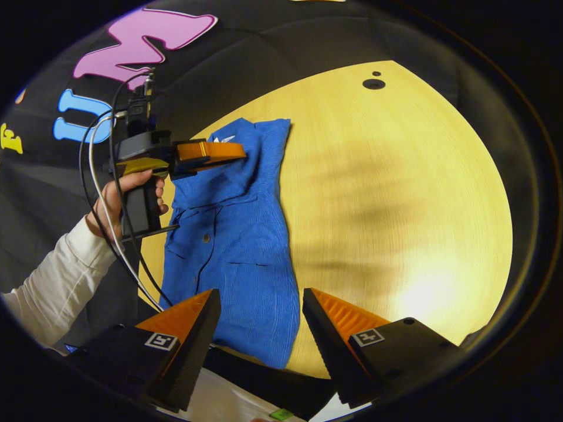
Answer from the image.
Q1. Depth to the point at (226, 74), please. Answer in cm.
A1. Estimated at 35.4 cm.

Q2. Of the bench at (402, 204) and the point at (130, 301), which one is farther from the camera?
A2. The more distant is the point at (130, 301).

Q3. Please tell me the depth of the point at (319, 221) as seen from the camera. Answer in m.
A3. Maybe 0.280 m.

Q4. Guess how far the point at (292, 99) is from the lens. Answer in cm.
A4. Maybe 40.1 cm.

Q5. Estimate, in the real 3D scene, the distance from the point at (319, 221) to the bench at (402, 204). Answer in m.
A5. Best guess: 0.128 m.

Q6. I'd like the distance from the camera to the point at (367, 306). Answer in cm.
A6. I'd say 20.3 cm.

